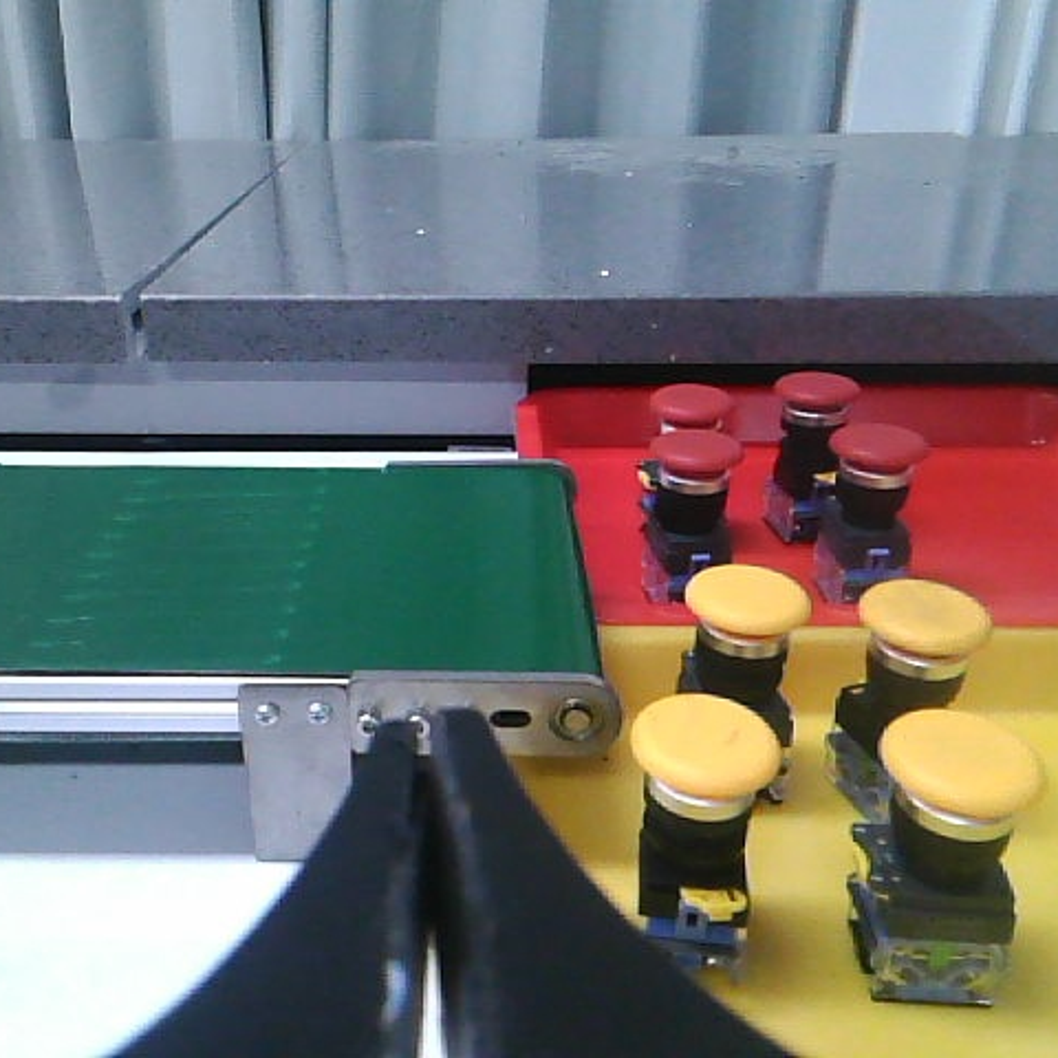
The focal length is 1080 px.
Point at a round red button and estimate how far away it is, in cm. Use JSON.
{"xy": [691, 452], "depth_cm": 44.5}
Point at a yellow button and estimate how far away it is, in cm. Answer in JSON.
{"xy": [702, 743], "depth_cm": 28.4}
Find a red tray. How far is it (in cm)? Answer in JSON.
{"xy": [1019, 512], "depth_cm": 55.1}
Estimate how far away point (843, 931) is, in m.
0.321
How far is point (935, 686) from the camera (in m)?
0.331
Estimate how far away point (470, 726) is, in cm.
11.1
